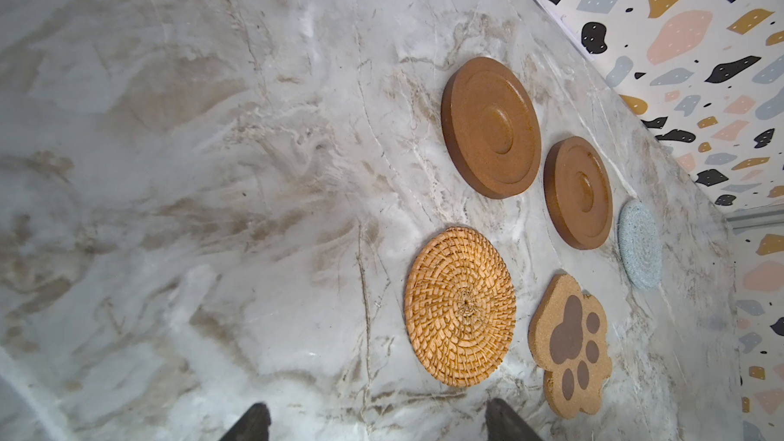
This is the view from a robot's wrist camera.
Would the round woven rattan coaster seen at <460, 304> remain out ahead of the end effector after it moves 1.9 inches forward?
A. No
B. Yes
B.

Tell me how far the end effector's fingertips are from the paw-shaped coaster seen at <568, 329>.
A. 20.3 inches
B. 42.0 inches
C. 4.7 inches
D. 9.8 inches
D.

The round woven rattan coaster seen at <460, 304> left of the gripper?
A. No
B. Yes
A.

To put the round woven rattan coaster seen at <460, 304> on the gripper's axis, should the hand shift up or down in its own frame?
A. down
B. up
A.

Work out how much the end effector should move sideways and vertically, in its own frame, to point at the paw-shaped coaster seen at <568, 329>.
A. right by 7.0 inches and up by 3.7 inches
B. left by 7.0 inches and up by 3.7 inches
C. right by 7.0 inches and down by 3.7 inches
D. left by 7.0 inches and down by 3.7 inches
C.

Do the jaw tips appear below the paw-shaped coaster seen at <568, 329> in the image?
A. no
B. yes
B.

